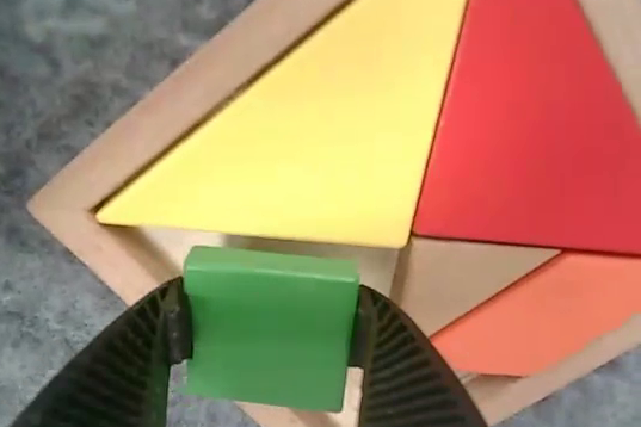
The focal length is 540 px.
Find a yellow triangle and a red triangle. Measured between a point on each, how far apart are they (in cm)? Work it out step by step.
Yellow triangle: pixel (337, 143), depth ≈ 11.6 cm
Red triangle: pixel (528, 109), depth ≈ 11.4 cm
Offset in the image plane ≈ 4.0 cm
Depth offset = 11.6 - 11.4 = 0.2 cm
Distance = √(offset in the image plane² + depth offset²) = √(4.0² + 0.2²) = 4.0 cm
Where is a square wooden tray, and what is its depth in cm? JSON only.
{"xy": [84, 186], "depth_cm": 12.0}
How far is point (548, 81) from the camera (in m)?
0.112
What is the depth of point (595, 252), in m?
0.130
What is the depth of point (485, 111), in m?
0.114
